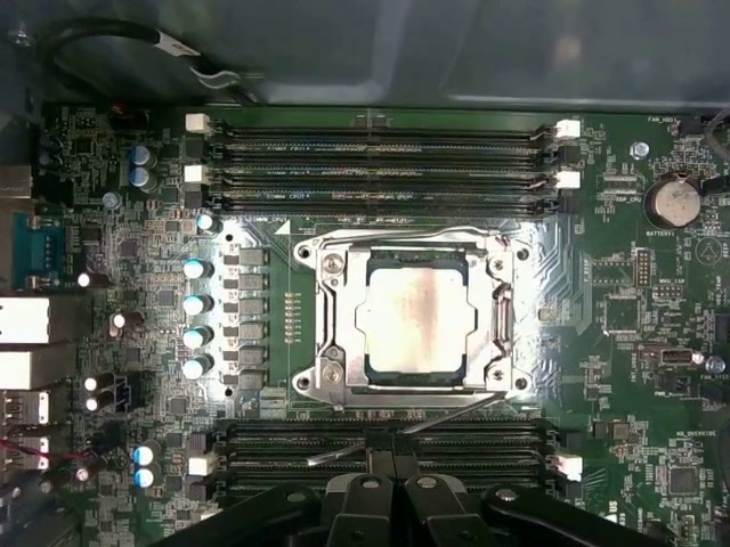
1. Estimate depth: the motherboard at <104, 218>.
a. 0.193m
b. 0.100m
a
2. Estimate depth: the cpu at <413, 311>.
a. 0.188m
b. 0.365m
a
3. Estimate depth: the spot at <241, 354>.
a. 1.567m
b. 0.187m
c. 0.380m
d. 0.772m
b
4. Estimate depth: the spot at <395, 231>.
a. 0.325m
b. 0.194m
b
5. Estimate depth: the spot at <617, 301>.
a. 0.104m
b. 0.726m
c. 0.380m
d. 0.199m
d
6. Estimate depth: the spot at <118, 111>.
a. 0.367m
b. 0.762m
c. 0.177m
c
